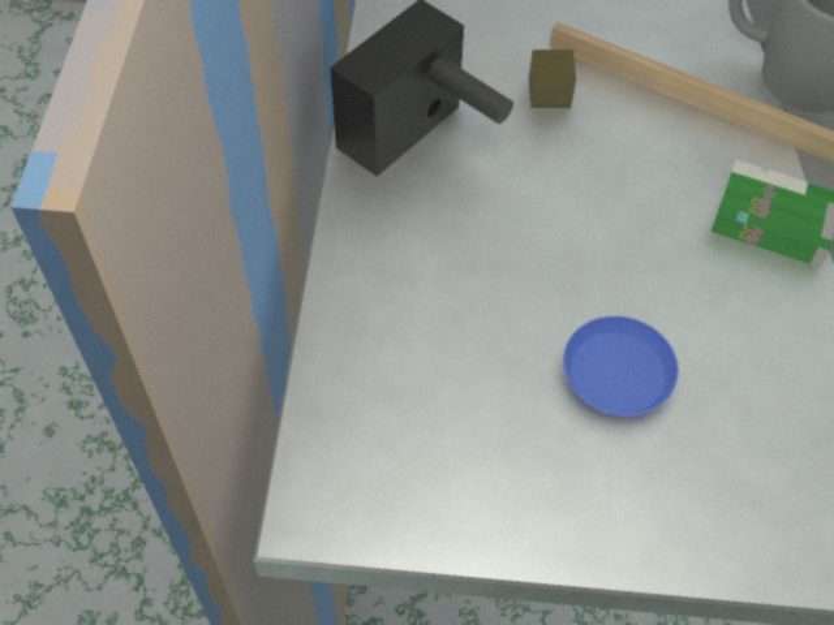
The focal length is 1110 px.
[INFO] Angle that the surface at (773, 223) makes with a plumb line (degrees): 75
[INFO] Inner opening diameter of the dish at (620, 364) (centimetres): 6.8
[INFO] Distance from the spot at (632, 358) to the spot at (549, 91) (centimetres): 21.8
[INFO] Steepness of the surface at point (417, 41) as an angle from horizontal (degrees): 0
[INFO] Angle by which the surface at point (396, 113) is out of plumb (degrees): 0
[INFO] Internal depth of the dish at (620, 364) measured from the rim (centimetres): 1.0
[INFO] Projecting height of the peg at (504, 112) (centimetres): 5.9
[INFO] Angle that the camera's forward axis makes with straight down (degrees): 33
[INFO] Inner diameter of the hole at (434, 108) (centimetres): 1.5
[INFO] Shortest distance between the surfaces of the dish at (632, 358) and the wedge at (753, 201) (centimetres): 9.8
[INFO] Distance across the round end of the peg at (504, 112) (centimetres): 1.8
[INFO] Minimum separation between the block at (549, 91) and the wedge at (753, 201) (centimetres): 12.3
